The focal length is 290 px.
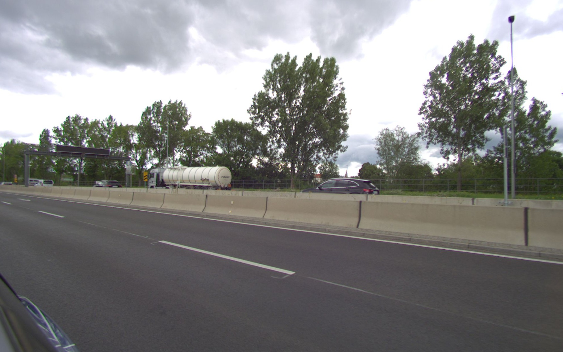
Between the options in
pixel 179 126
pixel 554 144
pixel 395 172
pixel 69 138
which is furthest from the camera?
pixel 69 138

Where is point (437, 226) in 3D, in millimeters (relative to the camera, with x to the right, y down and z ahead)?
(3732, 1153, 6796)

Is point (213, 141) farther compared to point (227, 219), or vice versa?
point (213, 141)

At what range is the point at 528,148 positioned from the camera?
29.2 meters

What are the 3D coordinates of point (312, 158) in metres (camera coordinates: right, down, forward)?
(4.73, -2.15, 39.58)

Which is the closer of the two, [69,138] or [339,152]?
[339,152]

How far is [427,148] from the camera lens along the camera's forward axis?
29793mm

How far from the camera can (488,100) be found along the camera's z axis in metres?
25.7

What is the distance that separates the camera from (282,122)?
123ft

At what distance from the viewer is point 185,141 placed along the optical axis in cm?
5532

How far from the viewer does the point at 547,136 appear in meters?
26.9

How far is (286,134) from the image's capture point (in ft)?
132

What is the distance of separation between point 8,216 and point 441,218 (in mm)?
16100

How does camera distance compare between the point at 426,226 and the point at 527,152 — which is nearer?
the point at 426,226

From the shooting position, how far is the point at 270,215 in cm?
997

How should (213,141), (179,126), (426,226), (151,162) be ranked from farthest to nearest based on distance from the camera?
(151,162), (179,126), (213,141), (426,226)

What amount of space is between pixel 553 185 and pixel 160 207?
3198cm

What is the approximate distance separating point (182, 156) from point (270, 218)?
5106 cm

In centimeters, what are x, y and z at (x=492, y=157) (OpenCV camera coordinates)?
(2161, -175, 2939)

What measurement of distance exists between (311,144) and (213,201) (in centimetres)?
2613

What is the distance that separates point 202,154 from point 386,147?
31.0m

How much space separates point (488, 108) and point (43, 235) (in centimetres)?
3133

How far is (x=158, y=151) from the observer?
5939 centimetres
